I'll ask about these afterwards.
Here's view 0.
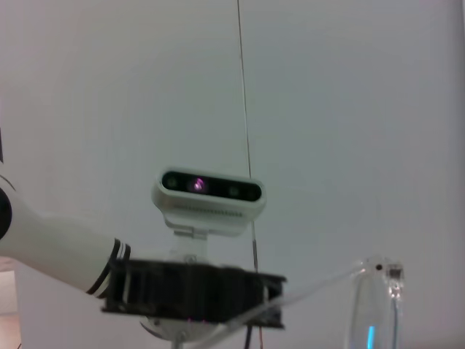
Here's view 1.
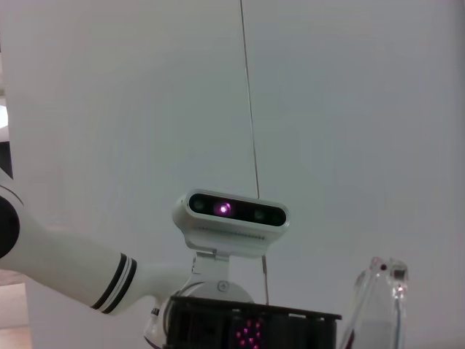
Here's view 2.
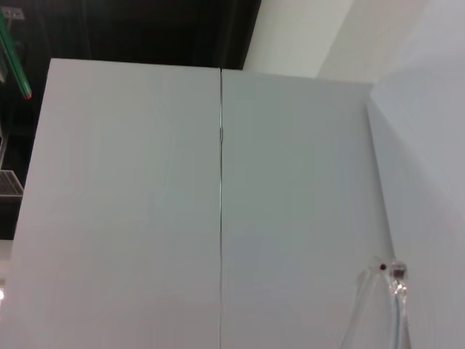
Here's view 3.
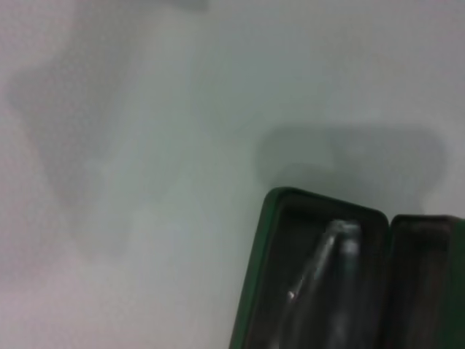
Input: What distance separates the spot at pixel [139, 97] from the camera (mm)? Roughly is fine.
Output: Around 211 mm
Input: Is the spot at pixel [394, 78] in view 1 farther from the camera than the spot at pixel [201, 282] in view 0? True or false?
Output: True
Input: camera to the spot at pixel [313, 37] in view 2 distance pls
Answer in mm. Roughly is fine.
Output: Around 1552 mm
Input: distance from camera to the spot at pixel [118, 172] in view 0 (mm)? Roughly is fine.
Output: Around 706 mm
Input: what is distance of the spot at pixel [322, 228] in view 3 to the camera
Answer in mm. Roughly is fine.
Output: Around 224 mm
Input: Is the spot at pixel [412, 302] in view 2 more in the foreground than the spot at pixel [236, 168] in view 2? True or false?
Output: True
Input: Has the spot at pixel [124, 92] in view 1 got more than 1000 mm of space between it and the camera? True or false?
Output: False
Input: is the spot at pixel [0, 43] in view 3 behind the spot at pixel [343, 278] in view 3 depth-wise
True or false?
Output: False
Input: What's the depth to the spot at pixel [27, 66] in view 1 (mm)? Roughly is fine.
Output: Around 703 mm
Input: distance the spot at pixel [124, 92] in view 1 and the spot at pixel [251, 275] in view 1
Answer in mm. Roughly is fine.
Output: Around 358 mm
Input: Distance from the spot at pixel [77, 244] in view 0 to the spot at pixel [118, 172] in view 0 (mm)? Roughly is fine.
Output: Around 340 mm
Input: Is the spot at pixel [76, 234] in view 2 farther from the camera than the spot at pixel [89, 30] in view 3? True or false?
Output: True
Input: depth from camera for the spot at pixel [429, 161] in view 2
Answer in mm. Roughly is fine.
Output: Around 733 mm
